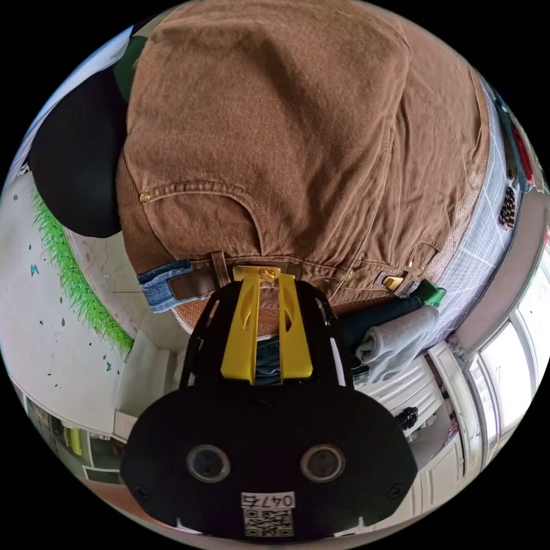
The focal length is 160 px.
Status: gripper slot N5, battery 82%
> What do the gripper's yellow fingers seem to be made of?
Yellow plastic
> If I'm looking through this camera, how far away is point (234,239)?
About 22 centimetres
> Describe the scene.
A gripper with yellow fingers is at the waist of a brown pair of trousers, which fills much of the view. Other folded or piled clothes lie nearby, including something blue denim and something grey. Around them are a pale wall with a green grass decoration and white panelled furniture or doors.
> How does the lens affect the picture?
It is a wide fisheye view, with curved edges and black corners around a round image.
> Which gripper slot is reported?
The reported gripper slot is N5.
